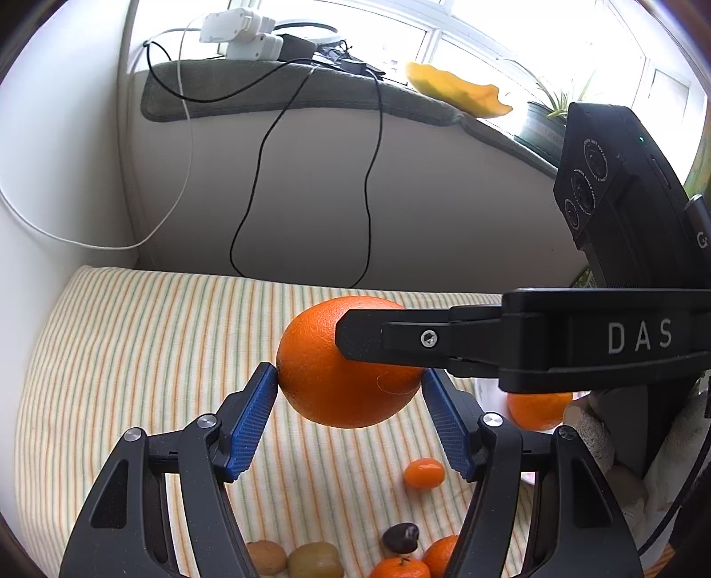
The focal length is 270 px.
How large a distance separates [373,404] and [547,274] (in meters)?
0.760

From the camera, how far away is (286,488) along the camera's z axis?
140 millimetres

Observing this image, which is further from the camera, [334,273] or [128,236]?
[334,273]

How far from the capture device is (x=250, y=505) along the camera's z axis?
0.125 meters

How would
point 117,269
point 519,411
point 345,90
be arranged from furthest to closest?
point 345,90, point 117,269, point 519,411

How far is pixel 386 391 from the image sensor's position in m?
0.101

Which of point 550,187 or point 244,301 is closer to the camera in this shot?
point 244,301

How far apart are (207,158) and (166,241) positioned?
0.163m

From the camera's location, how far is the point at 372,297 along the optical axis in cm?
12.1

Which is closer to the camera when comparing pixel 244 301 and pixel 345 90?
pixel 244 301

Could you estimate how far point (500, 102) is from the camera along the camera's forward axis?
0.283 metres

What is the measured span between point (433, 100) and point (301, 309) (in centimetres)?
32.3

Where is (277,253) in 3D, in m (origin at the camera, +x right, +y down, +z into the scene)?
(-0.118, -0.068, 0.429)

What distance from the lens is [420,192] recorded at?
0.392m

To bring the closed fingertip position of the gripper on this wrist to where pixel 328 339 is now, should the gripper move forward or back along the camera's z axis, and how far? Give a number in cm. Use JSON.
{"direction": "back", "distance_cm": 2.7}

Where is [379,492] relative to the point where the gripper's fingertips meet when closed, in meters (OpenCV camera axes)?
(0.021, 0.101, 0.021)

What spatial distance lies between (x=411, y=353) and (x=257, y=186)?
0.338 metres

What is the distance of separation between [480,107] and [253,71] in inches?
12.45

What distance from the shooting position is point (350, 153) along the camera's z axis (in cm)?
32.6

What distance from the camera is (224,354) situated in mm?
192

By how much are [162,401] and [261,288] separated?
135 millimetres

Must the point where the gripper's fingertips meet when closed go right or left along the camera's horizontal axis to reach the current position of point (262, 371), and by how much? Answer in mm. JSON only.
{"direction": "left", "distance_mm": 35}

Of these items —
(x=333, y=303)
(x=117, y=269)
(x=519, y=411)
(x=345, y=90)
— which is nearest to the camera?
(x=333, y=303)

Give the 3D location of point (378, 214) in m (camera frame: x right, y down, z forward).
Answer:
(0.044, -0.126, 0.413)

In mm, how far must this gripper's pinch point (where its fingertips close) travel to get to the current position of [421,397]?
114

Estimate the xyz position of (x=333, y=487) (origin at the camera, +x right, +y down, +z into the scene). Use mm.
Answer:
(-11, 127, 148)

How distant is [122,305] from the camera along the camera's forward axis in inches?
7.30
